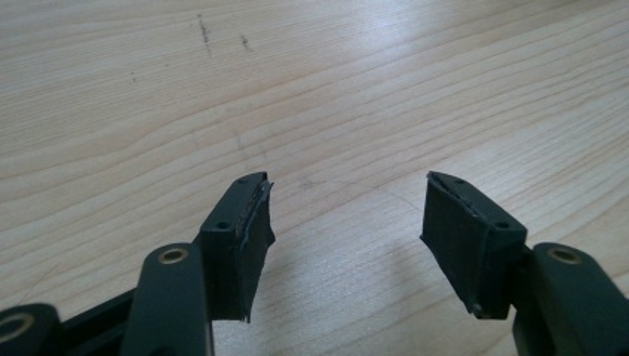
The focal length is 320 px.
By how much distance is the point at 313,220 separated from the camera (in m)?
0.130

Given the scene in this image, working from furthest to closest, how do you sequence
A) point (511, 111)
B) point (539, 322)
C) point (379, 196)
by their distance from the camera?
point (511, 111) > point (379, 196) > point (539, 322)

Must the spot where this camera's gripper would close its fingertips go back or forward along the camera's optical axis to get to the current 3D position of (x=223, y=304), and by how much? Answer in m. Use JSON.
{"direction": "back", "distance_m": 0.039}

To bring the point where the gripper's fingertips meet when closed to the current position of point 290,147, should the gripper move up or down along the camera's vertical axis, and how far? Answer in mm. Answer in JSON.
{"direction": "up", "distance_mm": 22}

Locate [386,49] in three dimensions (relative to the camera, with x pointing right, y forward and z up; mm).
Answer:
(40, 180, 72)

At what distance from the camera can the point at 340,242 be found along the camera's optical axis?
0.125 m

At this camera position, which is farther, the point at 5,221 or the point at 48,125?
the point at 48,125

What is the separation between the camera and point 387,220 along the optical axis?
5.07 inches

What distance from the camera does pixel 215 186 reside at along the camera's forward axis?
5.51 inches

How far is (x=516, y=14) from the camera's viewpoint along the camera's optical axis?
0.632ft

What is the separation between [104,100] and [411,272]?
17.2 centimetres

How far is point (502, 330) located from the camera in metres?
0.107

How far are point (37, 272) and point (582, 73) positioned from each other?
26.6 cm

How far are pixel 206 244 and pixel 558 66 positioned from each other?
0.197m

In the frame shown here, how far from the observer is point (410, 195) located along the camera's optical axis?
0.441 ft

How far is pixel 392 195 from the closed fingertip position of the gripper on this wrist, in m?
0.031

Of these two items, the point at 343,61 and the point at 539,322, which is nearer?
the point at 539,322

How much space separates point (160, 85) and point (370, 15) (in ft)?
0.422

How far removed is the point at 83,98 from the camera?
169 mm

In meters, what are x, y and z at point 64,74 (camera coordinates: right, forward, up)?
(-0.140, 0.178, 0.058)

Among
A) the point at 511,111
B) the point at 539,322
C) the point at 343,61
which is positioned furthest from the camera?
the point at 343,61

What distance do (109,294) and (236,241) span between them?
81mm

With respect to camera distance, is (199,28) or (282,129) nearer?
(282,129)

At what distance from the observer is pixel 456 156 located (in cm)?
14.3

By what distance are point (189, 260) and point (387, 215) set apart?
84 mm

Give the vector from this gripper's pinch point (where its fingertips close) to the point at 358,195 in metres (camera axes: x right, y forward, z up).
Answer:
(0.009, 0.022, 0.000)

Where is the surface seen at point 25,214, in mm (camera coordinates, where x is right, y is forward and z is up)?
(-123, 136, -15)
